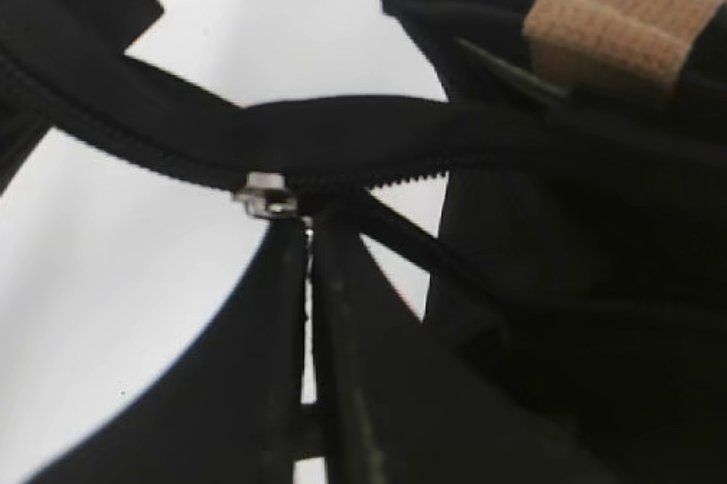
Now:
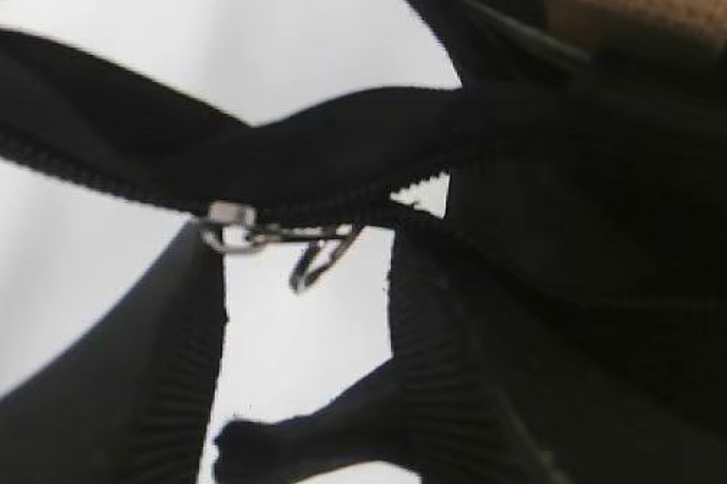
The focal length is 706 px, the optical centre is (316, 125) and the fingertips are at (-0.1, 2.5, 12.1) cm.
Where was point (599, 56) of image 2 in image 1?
[573, 93]
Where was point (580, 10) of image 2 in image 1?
[559, 55]
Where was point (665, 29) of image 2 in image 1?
[625, 70]
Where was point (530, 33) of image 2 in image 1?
[517, 72]
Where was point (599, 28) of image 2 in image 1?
[574, 71]
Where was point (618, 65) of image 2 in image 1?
[588, 100]
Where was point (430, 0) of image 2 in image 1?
[432, 40]
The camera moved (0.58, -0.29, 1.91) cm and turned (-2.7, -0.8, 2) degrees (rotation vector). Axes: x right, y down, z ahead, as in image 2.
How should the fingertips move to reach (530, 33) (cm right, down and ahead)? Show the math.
Match in image 1: (517, 72)
Lens distortion: small
With the camera's turn undone = (517, 72) rotated by (2.7, 0.8, -2) degrees = (526, 31)
Shift in x = 526 - 530 = -4 px, too small to triangulate
Depth ~ 11.2 cm
Right of the camera = (x - centre x) * depth / focal length = (530 - 316) * 11.2 / 706 = 3.4 cm
Down from the camera = (y - centre y) * depth / focal length = (33 - 125) * 11.2 / 706 = -1.5 cm
Offset = (right, down, depth) - fingertips = (3.4, -1.5, 11.2) - (-0.1, 2.5, 12.1) = (3.5, -4.0, -0.9) cm
Between the fingers? no
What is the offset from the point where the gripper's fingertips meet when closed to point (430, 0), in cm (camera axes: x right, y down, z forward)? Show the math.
Match in image 1: (432, 40)
Lens distortion: small
With the camera's turn undone = (432, 40) rotated by (2.7, 0.8, -2) degrees = (439, 2)
Shift in x = 439 - 430 = 9 px, too small to triangulate
Depth ~ 11.9 cm
Right of the camera = (x - centre x) * depth / focal length = (430 - 316) * 11.9 / 706 = 1.9 cm
Down from the camera = (y - centre y) * depth / focal length = (0 - 125) * 11.9 / 706 = -2.1 cm
Offset = (right, down, depth) - fingertips = (1.9, -2.1, 11.9) - (-0.1, 2.5, 12.1) = (2.0, -4.6, -0.2) cm
Between the fingers? no
